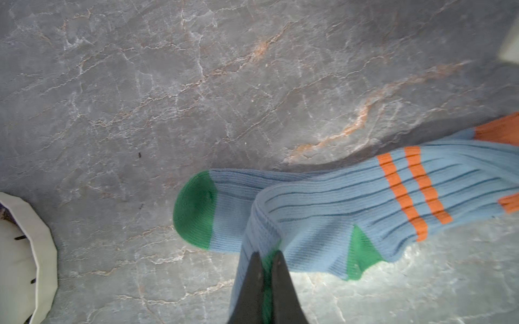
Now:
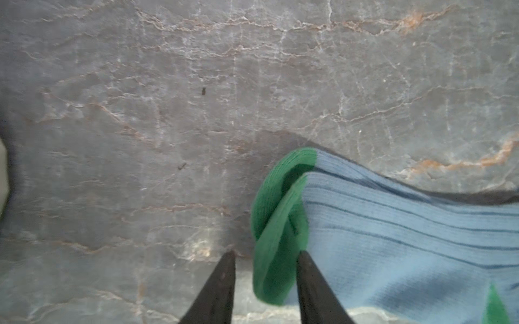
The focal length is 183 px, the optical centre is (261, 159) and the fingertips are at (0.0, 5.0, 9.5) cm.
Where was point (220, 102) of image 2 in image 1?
[151, 158]
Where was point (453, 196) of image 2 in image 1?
[329, 165]
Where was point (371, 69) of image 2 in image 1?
[240, 96]
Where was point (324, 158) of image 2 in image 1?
[215, 173]
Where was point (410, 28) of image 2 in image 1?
[260, 55]
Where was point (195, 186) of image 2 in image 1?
[152, 216]
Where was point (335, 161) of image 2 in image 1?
[225, 172]
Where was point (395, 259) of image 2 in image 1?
[290, 233]
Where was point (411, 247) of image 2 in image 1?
[299, 220]
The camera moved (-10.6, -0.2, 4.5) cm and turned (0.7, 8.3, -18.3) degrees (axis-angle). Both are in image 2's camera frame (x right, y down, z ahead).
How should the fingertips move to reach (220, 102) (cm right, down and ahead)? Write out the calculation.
Same point in image 1: (151, 158)
Lens distortion: small
Without the rotation = (151, 158) rotated by (-0.7, -8.3, 18.3) degrees = (118, 118)
Shift in x = 118 - 220 = -102 px
Pixels from centre = 118 - 261 = -143 px
Depth = (focal length * move right - pixels from centre * move ahead) / shift = (183 * (-10.6) - (-143) * 4.5) / (-102) = (-1939.8 - (-643.5)) / (-102) = -1296.3 / (-102) = 12.7 cm
Right of the camera ~ -2.9 cm
Down from the camera ~ -3.8 cm
Offset = (right, down, depth) - fingertips = (-2.9, -3.8, 12.7) - (0.0, 5.0, 9.5) = (-2.9, -8.8, 3.2) cm
Between the fingers? no
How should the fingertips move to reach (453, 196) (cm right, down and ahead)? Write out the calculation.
Same point in image 1: (329, 165)
Lens distortion: small
Without the rotation = (329, 165) rotated by (-0.7, -8.3, 18.3) degrees = (295, 183)
Shift in x = 295 - 453 = -158 px
Pixels from centre = 295 - 261 = 34 px
Depth = (focal length * move right - pixels from centre * move ahead) / shift = (183 * (-10.6) - 34 * 4.5) / (-158) = (-1939.8 - 153) / (-158) = -2092.8 / (-158) = 13.2 cm
Right of the camera ~ 14.0 cm
Down from the camera ~ 2.5 cm
Offset = (right, down, depth) - fingertips = (14.0, 2.5, 13.2) - (0.0, 5.0, 9.5) = (14.0, -2.5, 3.7) cm
Between the fingers? no
